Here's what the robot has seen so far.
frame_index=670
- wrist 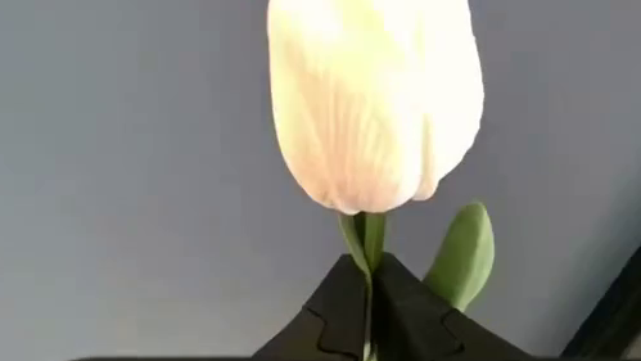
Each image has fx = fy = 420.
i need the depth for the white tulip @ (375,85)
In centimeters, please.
7.3
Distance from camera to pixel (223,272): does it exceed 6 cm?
yep
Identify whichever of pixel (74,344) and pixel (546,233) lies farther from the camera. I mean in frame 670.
pixel (74,344)
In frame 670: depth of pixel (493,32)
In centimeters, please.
11.1
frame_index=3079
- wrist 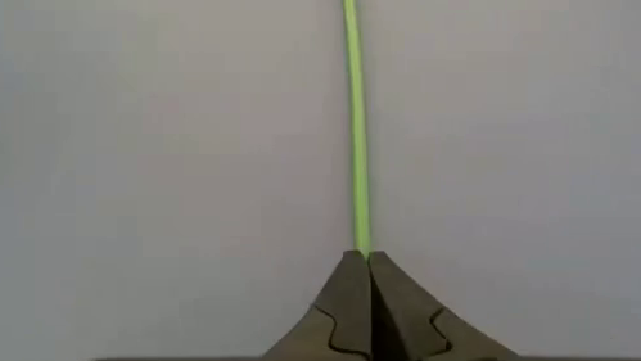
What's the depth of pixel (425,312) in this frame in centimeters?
7.1
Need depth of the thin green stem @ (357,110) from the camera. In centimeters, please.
10.7
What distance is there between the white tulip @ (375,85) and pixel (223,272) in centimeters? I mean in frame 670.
9.4
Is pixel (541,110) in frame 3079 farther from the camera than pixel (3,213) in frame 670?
nope
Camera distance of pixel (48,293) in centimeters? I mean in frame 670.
15.0
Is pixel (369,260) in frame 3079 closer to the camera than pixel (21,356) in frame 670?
yep
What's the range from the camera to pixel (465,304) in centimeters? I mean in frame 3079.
8.6
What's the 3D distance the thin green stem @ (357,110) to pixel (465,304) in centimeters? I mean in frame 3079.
5.3
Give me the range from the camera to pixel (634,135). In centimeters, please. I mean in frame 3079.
10.0
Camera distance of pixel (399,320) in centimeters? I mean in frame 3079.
7.0
